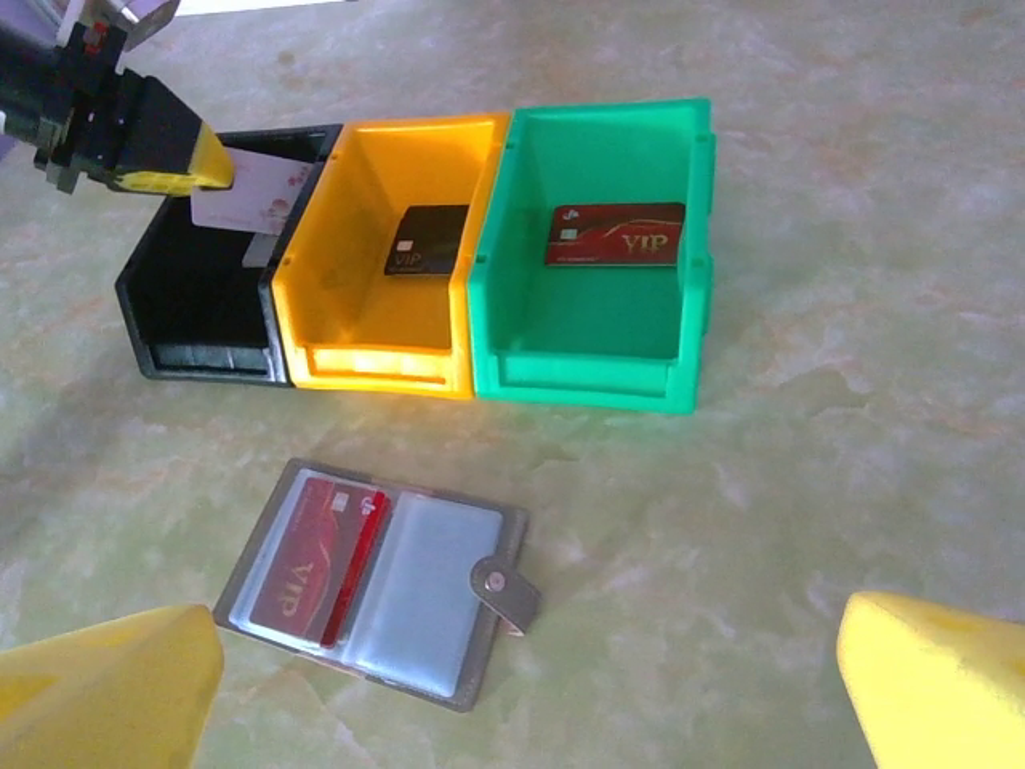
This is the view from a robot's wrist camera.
Which of the pale credit card at 258,204 or the red card at 631,233 does not have the other one to its right, from the camera's view?
[A] the red card
[B] the pale credit card
A
If a curtain were drawn across the photo starting from the right edge, would the pale credit card at 258,204 be hidden before the centre is?
[A] yes
[B] no
B
